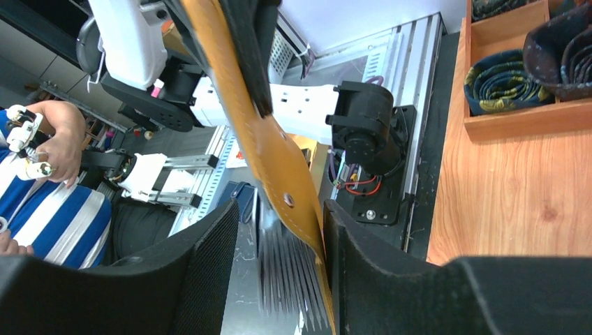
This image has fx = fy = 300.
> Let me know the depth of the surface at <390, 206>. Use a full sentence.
Along the camera's viewing axis, the surface at <390, 206> is 16.5 inches out.
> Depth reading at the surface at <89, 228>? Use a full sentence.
From the lens, the surface at <89, 228> is about 34.8 inches away.
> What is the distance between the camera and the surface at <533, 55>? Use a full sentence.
In camera coordinates, the surface at <533, 55> has a depth of 12.7 inches.
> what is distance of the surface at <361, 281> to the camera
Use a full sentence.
The surface at <361, 281> is at a depth of 2.7 inches.
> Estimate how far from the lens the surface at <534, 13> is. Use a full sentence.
The distance from the camera to the surface at <534, 13> comes out to 15.3 inches.
